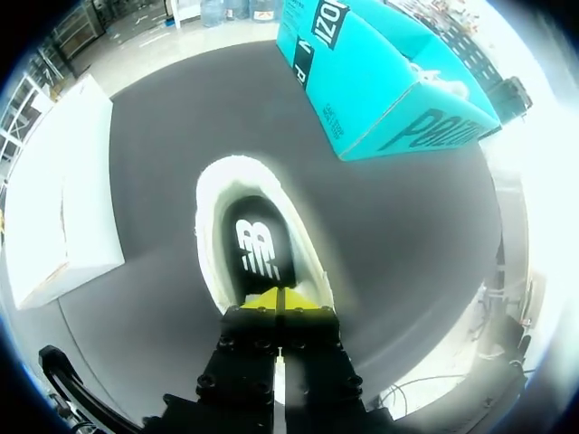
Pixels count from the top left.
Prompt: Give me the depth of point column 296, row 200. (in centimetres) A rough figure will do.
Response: Approximately 22 centimetres.

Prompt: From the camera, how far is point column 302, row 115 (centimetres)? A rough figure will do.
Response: Close to 24 centimetres.

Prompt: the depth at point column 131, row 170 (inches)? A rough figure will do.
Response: About 8 inches from the camera.

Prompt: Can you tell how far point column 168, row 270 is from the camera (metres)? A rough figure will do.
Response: 0.19 metres.

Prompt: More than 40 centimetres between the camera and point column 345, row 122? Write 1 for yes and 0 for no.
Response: 0

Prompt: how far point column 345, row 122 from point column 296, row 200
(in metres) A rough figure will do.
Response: It's about 0.11 metres.

